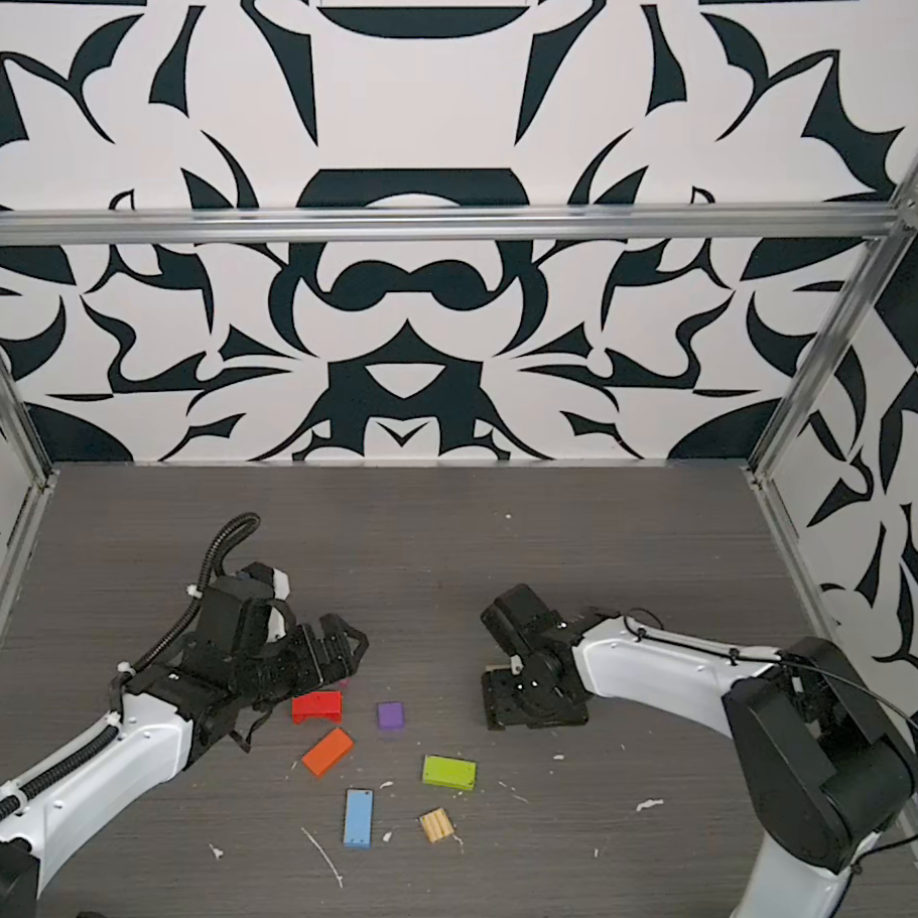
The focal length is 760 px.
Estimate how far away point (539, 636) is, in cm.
72.5
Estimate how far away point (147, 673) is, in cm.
63.6
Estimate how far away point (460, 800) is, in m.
0.893
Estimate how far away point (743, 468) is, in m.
1.261
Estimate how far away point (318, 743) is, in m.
0.925
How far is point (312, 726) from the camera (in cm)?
94.3
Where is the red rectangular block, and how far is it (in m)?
(325, 703), 0.937 m
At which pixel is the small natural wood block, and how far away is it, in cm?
(436, 823), 86.0 cm
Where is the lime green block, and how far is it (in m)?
(439, 771), 0.901 m
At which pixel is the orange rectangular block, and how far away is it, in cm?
(335, 745), 92.7 cm
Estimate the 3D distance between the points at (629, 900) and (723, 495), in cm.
69.5
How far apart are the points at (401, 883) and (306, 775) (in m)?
0.161
